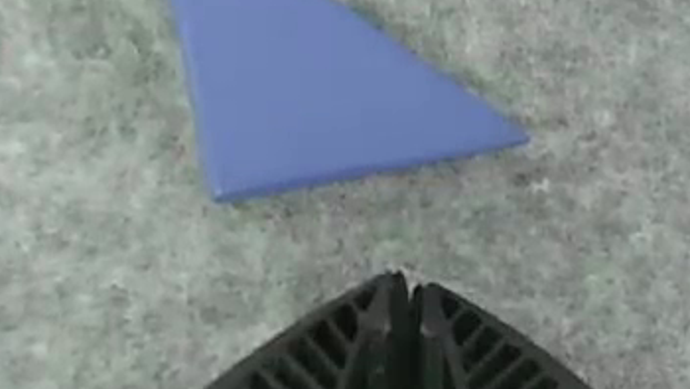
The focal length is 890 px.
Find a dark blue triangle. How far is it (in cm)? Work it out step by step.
Position in the image: (286, 85)
Endpoints: (213, 192), (342, 4)
Size in the image = sqrt((342 - 213)^2 + (192 - 4)^2) = 228 px
Real size ≈ 3.2 cm
Depth = focal length * real size / size in the image = 890 * 3.2 / 228 = 12.5 cm
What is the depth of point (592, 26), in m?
0.146
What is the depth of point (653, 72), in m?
0.147
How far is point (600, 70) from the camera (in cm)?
14.6
